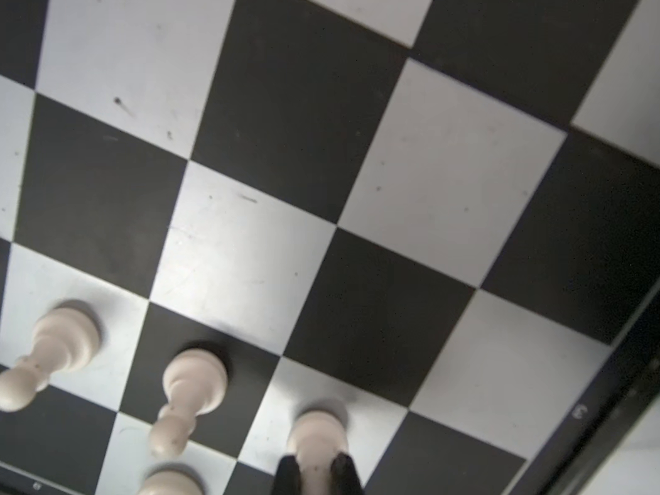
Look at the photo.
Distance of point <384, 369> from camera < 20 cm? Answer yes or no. Yes
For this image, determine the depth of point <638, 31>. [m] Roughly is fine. 0.08
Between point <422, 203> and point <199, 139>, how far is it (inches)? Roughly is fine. 2
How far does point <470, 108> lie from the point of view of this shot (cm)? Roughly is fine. 9
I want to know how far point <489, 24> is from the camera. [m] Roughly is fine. 0.08
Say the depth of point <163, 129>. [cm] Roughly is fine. 9
